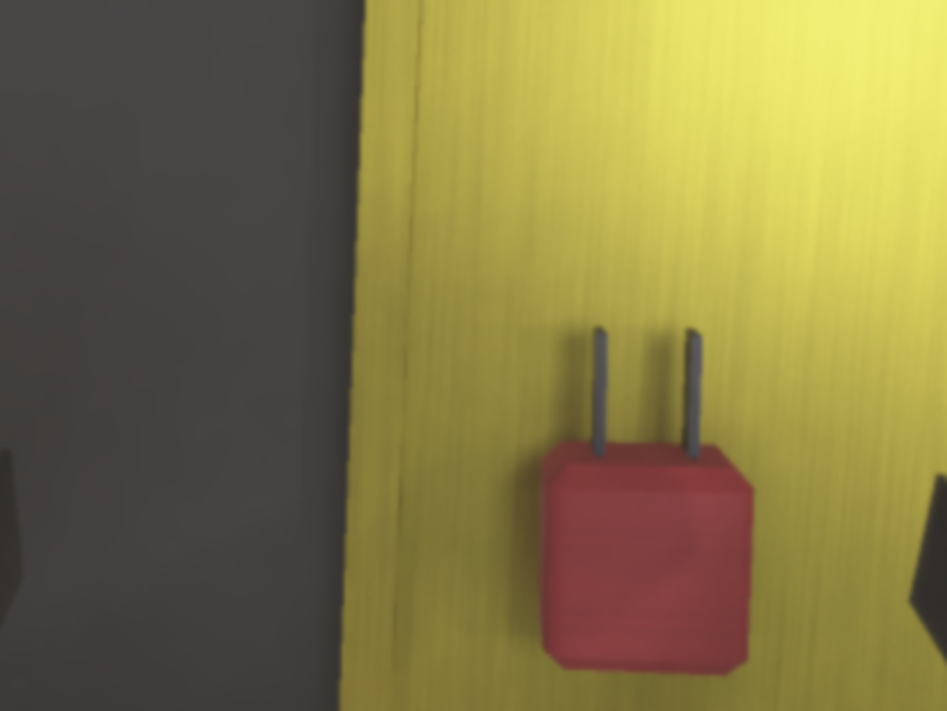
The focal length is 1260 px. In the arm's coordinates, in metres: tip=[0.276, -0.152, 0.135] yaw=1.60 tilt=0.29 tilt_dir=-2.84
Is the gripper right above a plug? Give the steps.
Plug: pixel (644, 544)
Where the gripper would land: (472, 419)
Offset right in the image ≈ 0.024 m
Offset up in the image ≈ -0.012 m
Image right, in the arm's axes = (cos(yaw), sin(yaw)) = (cos(1.60), sin(1.60)) = (-0.029, 1.000)
Image up, in the arm's axes = (-sin(yaw), cos(yaw)) = (-1.000, -0.029)
Move = offset right * image right + offset up * image up = 0.024 * (-0.029, 1.000) + (-0.012) * (-1.000, -0.029) = (0.011, 0.024) m
Target = tip + move = (0.276, -0.152) + (0.011, 0.024) = (0.287, -0.128) m
Distance to move = sqrt(0.011^2 + 0.024^2) = 0.026 m
Lined up (within 0.02 m)? 0.026 >= 0.02, so no
